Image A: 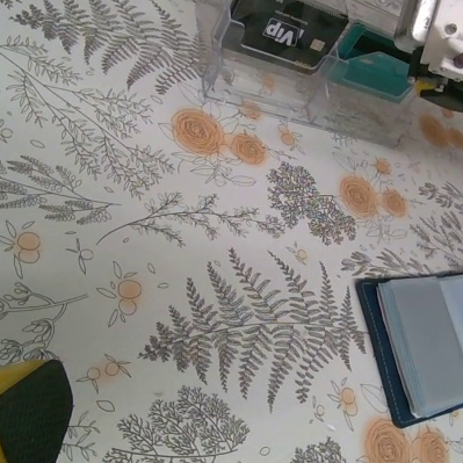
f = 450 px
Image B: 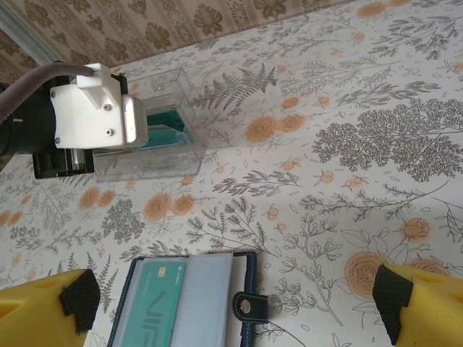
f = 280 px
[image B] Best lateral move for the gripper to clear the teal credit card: right.
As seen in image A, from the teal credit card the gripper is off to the left.
